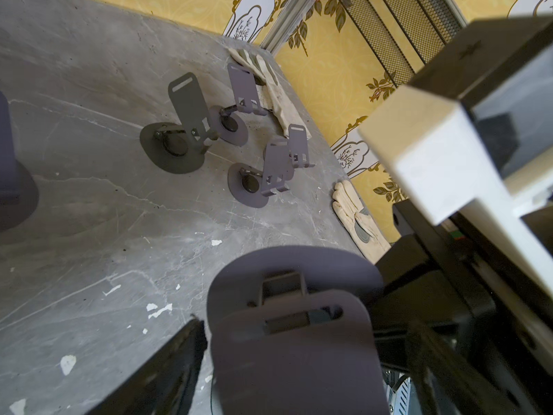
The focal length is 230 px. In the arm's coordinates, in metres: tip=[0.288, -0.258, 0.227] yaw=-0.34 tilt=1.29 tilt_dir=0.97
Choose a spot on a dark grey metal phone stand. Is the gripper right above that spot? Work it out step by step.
Dark grey metal phone stand: pixel (227, 123)
Where the gripper would land: (148, 380)
Error right in the image ≈ -0.016 m, after correcting for the viewing angle (in raw pixels, the point is right of the landing spot)
Error up in the image ≈ 0.369 m
Image right, in the arm's axes = (cos(yaw), sin(yaw)) = (cos(-0.34), sin(-0.34)) = (0.943, -0.333)
Image up, in the arm's axes = (-sin(yaw), cos(yaw)) = (0.333, 0.943)
Move = error right · image right + error up · image up = -0.016 · (0.943, -0.333) + 0.369 · (0.333, 0.943) = (0.108, 0.353) m
New position = tip + move = (0.288, -0.258) + (0.108, 0.353) = (0.396, 0.095) m
Length of the move = √(0.108² + 0.353²) = 0.369 m
Lined up (within 0.02 m)? 0.369 ≥ 0.02, so no
